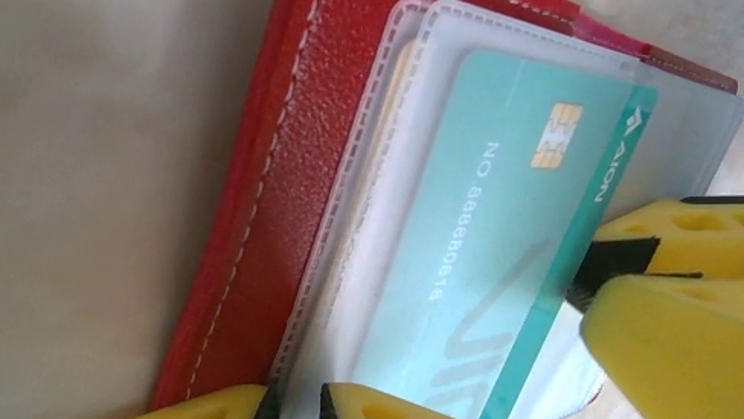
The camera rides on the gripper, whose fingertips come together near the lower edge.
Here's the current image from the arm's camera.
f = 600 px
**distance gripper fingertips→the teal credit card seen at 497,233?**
Approximately 46 mm

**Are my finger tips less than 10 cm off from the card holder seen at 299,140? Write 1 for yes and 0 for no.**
1

